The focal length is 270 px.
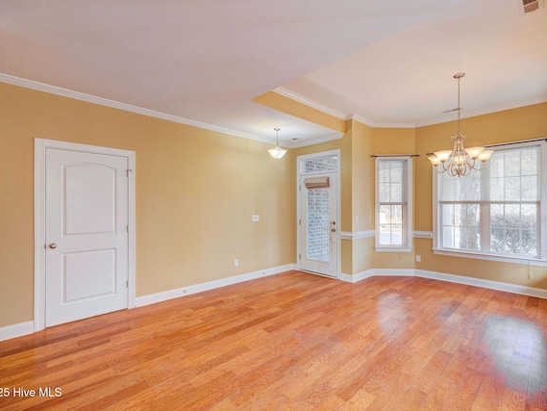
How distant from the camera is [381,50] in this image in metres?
2.75

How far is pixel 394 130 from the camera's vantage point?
5.27 metres

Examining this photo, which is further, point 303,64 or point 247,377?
point 303,64

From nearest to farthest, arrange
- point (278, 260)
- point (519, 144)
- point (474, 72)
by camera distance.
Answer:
1. point (474, 72)
2. point (519, 144)
3. point (278, 260)

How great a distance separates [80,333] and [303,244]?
3.92 metres

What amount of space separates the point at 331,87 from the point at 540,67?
2430 mm

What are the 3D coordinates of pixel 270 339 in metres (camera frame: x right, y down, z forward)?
(-0.03, 1.41, 2.83)

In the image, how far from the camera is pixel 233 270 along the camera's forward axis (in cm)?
489

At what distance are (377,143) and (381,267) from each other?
2.46 metres

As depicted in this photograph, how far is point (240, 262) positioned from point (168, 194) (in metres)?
1.81

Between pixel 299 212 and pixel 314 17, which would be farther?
pixel 299 212

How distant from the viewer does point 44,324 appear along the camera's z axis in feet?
10.3

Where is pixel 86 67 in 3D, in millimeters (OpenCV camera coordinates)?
(-1868, -1372, 2731)

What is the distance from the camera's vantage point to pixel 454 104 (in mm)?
4188

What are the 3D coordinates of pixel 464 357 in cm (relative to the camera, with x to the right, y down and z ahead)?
(177, 141, 242)

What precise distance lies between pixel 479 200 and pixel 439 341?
2.95 meters

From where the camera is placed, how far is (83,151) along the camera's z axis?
11.1ft

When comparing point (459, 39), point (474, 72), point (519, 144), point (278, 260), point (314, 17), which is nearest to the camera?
point (314, 17)

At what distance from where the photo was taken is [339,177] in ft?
16.4

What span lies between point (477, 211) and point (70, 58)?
597 cm

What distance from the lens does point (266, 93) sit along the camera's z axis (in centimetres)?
360

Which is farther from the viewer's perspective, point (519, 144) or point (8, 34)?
point (519, 144)

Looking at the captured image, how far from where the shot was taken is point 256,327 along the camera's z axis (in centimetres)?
310
